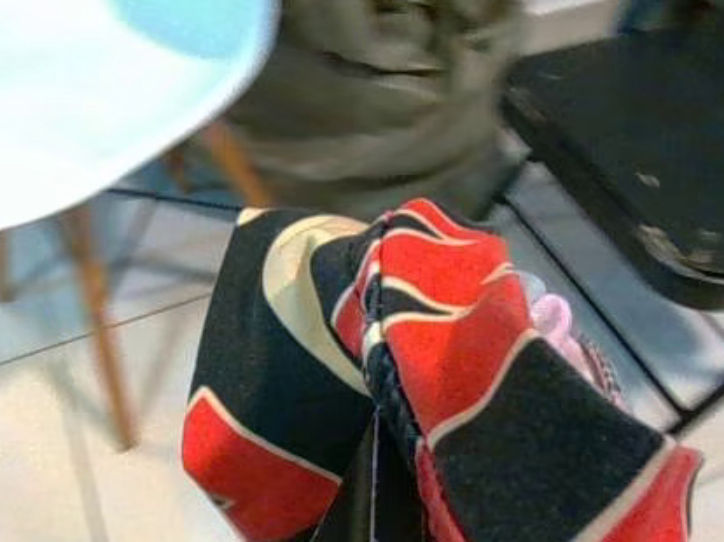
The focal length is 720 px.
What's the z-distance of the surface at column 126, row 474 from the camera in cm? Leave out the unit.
90.6
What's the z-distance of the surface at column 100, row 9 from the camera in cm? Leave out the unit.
84.0
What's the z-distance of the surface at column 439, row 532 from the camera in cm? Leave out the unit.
6.1
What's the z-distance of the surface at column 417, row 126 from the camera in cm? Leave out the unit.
102.4
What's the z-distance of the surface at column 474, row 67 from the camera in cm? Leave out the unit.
99.4
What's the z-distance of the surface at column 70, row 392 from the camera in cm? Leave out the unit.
98.6
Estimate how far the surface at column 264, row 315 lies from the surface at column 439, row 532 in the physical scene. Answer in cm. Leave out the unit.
5.8
